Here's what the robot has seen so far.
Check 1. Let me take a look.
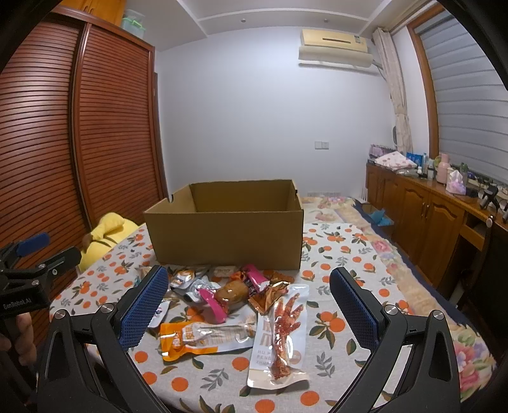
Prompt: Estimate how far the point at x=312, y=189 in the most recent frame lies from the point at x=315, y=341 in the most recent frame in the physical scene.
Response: Straight line: 2.168 metres.

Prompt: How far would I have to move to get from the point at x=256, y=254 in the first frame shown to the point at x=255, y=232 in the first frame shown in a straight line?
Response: It's about 0.046 metres.

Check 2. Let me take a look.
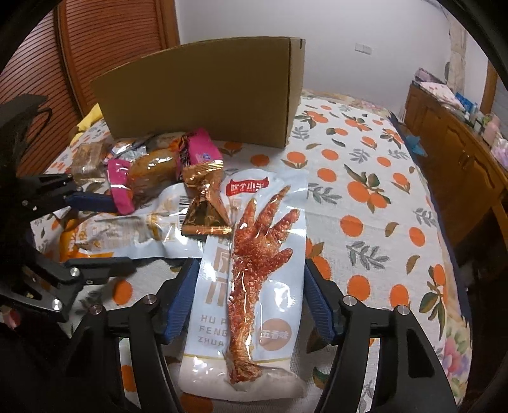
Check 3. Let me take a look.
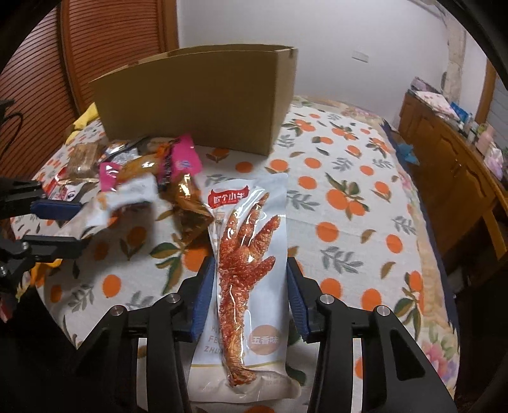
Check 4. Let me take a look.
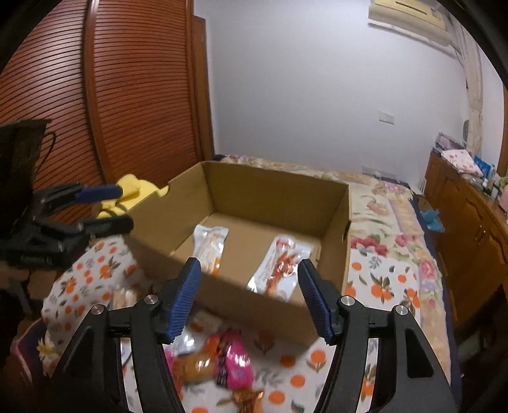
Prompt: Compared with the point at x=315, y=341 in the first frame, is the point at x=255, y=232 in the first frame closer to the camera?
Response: no

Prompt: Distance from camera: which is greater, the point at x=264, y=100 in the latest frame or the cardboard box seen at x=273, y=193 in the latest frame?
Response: It's the point at x=264, y=100 in the latest frame.

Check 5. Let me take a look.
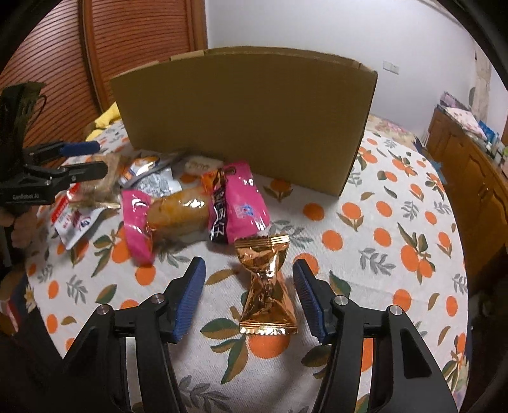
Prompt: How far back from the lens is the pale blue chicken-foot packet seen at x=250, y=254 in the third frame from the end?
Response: Around 0.116 metres.

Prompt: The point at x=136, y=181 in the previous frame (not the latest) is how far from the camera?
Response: Looks like 0.669 metres.

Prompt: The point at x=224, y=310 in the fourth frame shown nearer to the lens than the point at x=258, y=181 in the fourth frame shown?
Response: yes

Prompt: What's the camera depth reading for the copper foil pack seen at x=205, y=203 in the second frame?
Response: The copper foil pack seen at x=205, y=203 in the second frame sits about 0.121 metres away.

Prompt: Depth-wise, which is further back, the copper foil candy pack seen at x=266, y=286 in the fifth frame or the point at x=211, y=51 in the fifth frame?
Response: The point at x=211, y=51 in the fifth frame.

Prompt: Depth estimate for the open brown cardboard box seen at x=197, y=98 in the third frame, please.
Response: 0.184 metres, roughly.

